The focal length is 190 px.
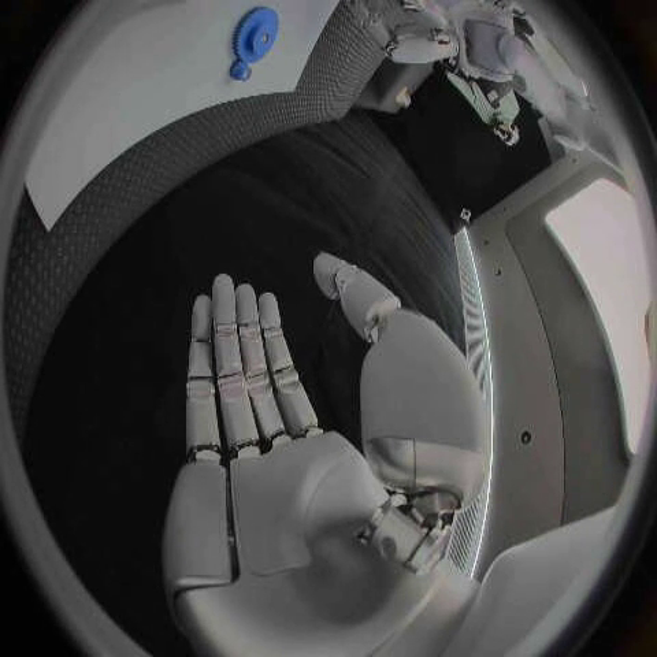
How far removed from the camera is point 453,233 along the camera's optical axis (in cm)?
260.9

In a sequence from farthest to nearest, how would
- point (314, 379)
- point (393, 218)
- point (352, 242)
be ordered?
point (393, 218) > point (352, 242) > point (314, 379)

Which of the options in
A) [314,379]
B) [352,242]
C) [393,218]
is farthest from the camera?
[393,218]

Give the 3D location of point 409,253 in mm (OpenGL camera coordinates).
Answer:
(691, 485, -1341)

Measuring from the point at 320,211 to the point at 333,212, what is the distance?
8.8cm

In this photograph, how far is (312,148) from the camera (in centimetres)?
104.6

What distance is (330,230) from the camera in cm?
90.1

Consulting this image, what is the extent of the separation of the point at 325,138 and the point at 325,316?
1.262 meters

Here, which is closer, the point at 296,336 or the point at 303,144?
the point at 296,336

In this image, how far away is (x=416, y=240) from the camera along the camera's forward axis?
4.966 feet

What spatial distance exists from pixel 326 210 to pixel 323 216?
5.5 centimetres

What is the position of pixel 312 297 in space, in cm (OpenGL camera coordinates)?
(-4.3, 10.0, -72.1)

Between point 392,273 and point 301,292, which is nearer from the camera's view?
point 301,292

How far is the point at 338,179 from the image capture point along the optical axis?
1.083 meters

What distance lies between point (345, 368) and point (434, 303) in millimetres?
1106

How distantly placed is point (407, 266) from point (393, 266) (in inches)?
7.85

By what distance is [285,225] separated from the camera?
748 millimetres

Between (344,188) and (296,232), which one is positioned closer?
(296,232)

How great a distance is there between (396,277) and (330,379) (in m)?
0.771

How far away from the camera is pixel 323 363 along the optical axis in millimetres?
667

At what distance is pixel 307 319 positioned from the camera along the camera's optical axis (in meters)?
0.682

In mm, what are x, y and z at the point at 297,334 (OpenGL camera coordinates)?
(-90, -14, -641)

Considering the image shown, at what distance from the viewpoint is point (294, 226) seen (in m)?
0.779
